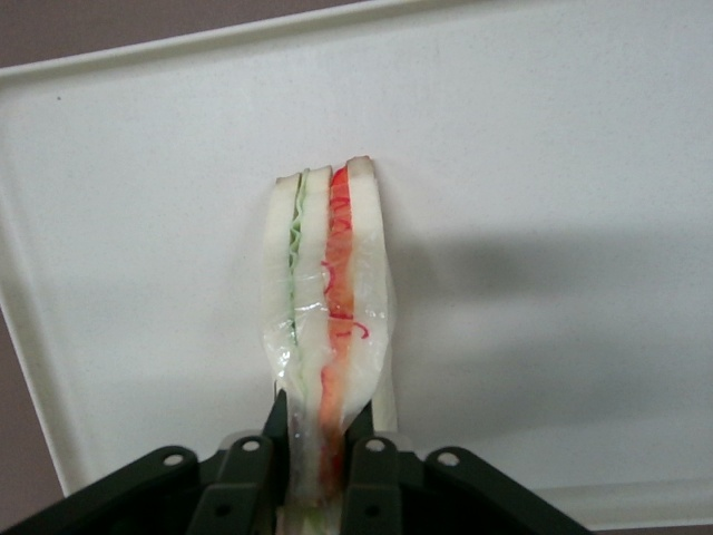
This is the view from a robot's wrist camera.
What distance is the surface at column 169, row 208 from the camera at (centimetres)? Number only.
21.5

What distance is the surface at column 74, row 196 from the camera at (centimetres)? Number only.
21.6

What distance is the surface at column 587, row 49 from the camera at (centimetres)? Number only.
18.6

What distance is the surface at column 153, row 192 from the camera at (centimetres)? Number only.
21.3

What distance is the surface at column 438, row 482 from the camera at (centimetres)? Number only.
10.5

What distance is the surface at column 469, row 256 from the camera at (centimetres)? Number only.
21.0

